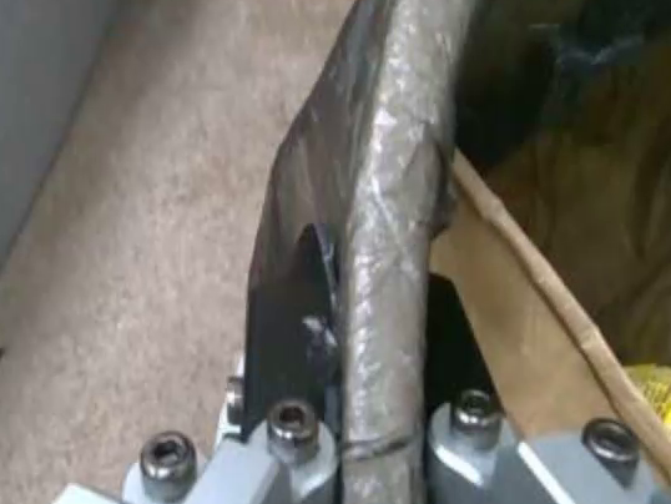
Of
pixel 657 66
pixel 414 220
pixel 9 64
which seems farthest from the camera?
pixel 9 64

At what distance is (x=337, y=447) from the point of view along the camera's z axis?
9.4 cm

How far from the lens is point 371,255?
0.317 ft

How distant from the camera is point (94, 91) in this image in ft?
2.03

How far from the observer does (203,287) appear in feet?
1.59

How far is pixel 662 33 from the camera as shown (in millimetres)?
195

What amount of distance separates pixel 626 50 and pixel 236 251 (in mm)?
356

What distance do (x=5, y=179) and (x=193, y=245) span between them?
16.6 cm

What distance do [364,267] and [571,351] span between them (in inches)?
3.27

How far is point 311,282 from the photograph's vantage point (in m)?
0.12

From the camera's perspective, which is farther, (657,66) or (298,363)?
(657,66)

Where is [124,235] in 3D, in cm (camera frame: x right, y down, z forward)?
(-18.9, -1.1, 51.4)

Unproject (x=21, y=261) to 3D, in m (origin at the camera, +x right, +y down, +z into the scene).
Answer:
(-0.278, 0.006, 0.499)

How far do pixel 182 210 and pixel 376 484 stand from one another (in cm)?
46.7

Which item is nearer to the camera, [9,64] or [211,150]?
[9,64]

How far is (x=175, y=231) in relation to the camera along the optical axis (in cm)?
51.6

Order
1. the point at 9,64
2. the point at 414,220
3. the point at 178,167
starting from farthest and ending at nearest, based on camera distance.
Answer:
the point at 178,167 → the point at 9,64 → the point at 414,220

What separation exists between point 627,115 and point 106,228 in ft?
1.41

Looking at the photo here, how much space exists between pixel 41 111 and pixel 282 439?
0.53 meters

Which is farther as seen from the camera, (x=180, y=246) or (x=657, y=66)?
(x=180, y=246)

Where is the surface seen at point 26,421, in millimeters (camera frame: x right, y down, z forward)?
(-231, 95, 418)

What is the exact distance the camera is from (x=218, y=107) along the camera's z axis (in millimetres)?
600

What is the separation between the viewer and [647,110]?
0.708 feet
